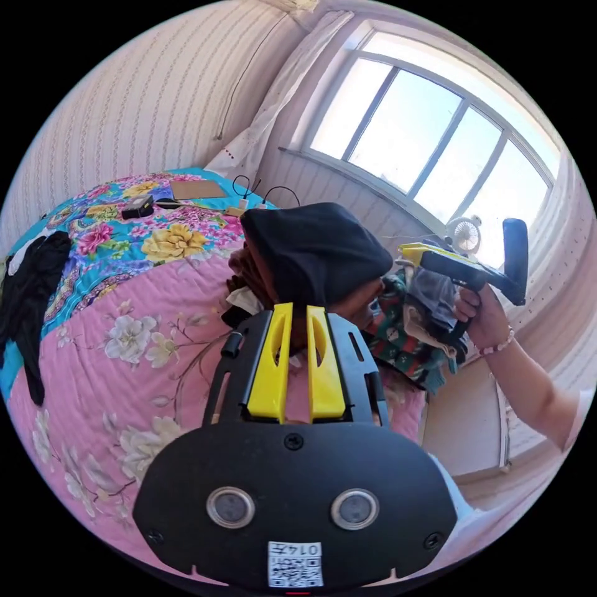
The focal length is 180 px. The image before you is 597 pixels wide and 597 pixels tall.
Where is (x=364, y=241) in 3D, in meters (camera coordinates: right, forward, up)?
(0.121, 0.303, 0.118)

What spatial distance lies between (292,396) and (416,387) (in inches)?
14.37

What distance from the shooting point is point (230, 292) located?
0.385 meters

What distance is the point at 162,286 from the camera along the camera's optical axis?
321mm

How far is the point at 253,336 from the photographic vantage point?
91 mm

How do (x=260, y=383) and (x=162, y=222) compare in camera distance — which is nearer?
(x=260, y=383)

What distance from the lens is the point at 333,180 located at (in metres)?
1.037

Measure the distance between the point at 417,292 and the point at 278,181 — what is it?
4.671 feet

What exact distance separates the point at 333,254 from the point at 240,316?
21.0cm

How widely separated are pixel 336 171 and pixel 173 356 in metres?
1.346

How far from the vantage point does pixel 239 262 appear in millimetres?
351

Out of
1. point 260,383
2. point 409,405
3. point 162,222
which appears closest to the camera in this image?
point 260,383

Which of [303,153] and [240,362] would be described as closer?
[240,362]

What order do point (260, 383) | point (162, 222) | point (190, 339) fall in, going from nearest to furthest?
1. point (260, 383)
2. point (190, 339)
3. point (162, 222)

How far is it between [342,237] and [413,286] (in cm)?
16.5

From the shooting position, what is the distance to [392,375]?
0.404m

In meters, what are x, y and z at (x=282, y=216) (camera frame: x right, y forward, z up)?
(-0.034, 0.295, 0.162)

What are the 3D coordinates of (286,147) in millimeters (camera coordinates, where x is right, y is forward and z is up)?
(-105, 1042, 1241)

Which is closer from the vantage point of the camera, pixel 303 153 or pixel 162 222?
pixel 162 222

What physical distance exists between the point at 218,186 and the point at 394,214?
1.099 meters

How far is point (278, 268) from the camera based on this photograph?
250 mm

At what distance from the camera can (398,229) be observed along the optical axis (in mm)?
1007

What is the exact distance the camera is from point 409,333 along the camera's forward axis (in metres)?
0.301
